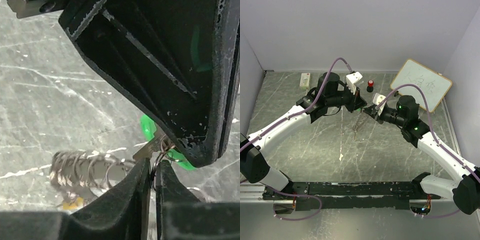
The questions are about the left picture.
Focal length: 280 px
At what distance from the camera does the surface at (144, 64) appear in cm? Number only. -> 11.8
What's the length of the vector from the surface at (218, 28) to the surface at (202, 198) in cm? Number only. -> 37.2
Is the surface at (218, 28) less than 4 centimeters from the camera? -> No.
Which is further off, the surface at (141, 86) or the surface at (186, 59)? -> surface at (141, 86)
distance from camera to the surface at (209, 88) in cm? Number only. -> 10.3
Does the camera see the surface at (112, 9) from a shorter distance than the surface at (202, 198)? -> Yes.
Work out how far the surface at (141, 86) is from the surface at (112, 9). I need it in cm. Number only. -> 3.6
